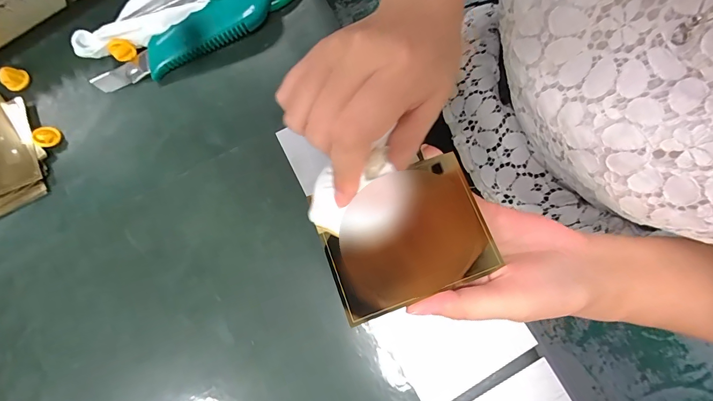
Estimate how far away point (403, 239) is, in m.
0.218
